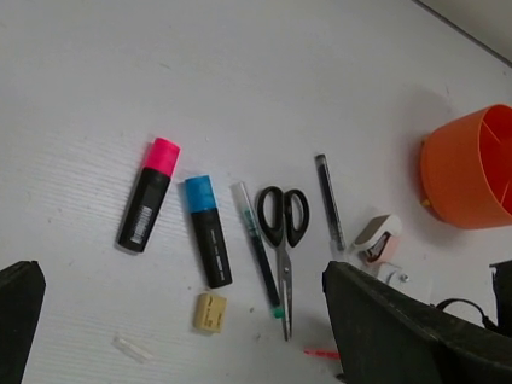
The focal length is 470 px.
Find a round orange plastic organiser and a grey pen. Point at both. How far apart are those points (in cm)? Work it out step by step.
Round orange plastic organiser: pixel (486, 167), depth ≈ 56.1 cm
Grey pen: pixel (336, 231), depth ≈ 52.7 cm
Offset in the image plane ≈ 20.5 cm
Depth offset = 56.1 − 52.7 = 3.4 cm
Distance = √(offset in the image plane² + depth offset²) = √(20.5² + 3.4²) = 20.8 cm
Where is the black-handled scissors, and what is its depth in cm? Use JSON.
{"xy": [283, 231], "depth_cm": 48.6}
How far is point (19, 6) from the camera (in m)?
0.398
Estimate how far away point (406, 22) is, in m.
0.669
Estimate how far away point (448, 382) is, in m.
0.077
